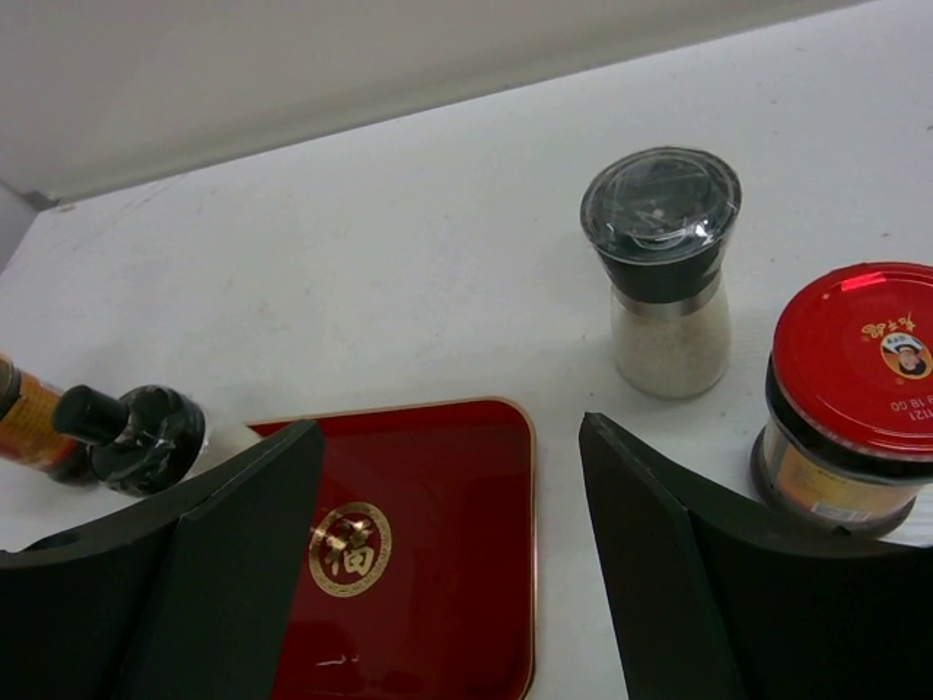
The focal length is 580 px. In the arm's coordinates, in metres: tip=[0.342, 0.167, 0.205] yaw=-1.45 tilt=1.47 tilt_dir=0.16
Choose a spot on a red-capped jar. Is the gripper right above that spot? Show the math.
Red-capped jar: at (843, 448)
Going straight down, the gripper lands at: (585, 580)
Error right in the picture ≈ 0.102 m
Error up in the picture ≈ 0.004 m
Picture right, in the arm's axes = (cos(yaw), sin(yaw)) = (cos(-1.45), sin(-1.45)) = (0.121, -0.993)
Picture up, in the arm's axes = (-sin(yaw), cos(yaw)) = (0.993, 0.121)
Move = error right × picture right + error up × picture up = 0.102 × (0.121, -0.993) + 0.004 × (0.993, 0.121) = (0.016, -0.101) m
New position = tip + move = (0.342, 0.167) + (0.016, -0.101) = (0.358, 0.066) m
Length of the move = √(0.016² + (-0.101)²) = 0.102 m
Lined up (within 0.02 m)? 0.102 ≥ 0.02, so no
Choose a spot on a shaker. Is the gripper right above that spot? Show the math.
Shaker: at (659, 212)
Going straight down, the gripper lands at: (585, 580)
Error right in the picture ≈ 0.069 m
Error up in the picture ≈ 0.104 m
Picture right, in the arm's axes = (cos(yaw), sin(yaw)) = (cos(-1.45), sin(-1.45)) = (0.121, -0.993)
Picture up, in the arm's axes = (-sin(yaw), cos(yaw)) = (0.993, 0.121)
Move = error right × picture right + error up × picture up = 0.069 × (0.121, -0.993) + 0.104 × (0.993, 0.121) = (0.112, -0.056) m
New position = tip + move = (0.342, 0.167) + (0.112, -0.056) = (0.454, 0.111) m
Length of the move = √(0.112² + (-0.056)²) = 0.125 m
Lined up (within 0.02 m)? 0.125 ≥ 0.02, so no
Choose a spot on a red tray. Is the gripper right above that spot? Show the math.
Red tray: at (413, 605)
Going straight down, the gripper lands at: (585, 580)
Error right in the picture ≈ -0.094 m
Error up in the picture ≈ -0.006 m
Picture right, in the arm's axes = (cos(yaw), sin(yaw)) = (cos(-1.45), sin(-1.45)) = (0.121, -0.993)
Picture up, in the arm's axes = (-sin(yaw), cos(yaw)) = (0.993, 0.121)
Move = error right × picture right + error up × picture up = -0.094 × (0.121, -0.993) + (-0.006) × (0.993, 0.121) = (-0.017, 0.093) m
New position = tip + move = (0.342, 0.167) + (-0.017, 0.093) = (0.325, 0.260) m
Length of the move = √((-0.017)² + 0.093²) = 0.095 m
Lined up (within 0.02 m)? 0.095 ≥ 0.02, so no
